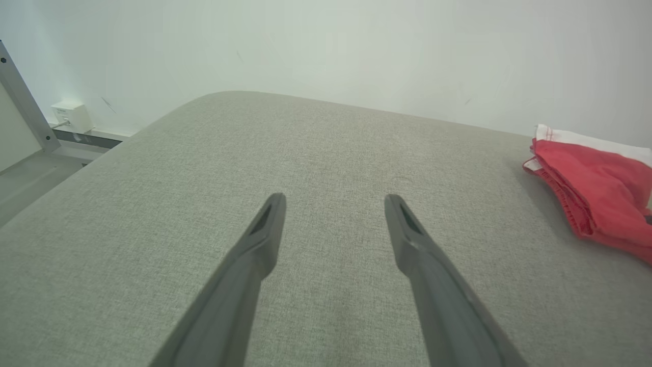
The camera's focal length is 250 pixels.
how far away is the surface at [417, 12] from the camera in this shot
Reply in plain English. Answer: The distance between the lens and the surface at [417, 12] is 51.6 cm.
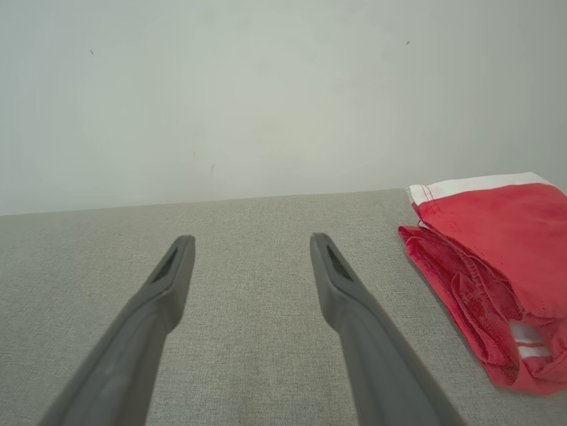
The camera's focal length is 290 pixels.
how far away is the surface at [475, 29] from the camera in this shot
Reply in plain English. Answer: The distance between the lens and the surface at [475, 29] is 52.4 cm.
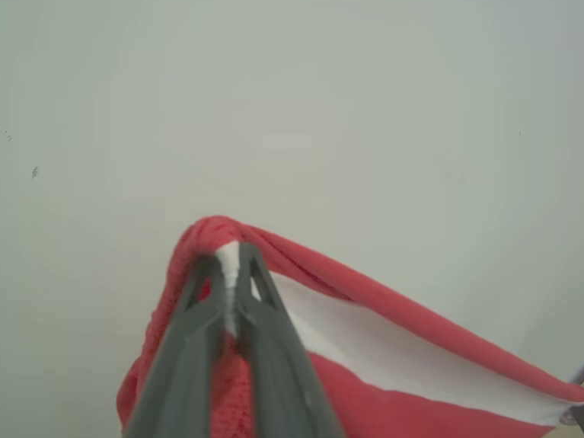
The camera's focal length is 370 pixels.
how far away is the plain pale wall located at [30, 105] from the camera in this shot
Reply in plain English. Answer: The distance between the lens and the plain pale wall located at [30, 105] is 26.8 cm.
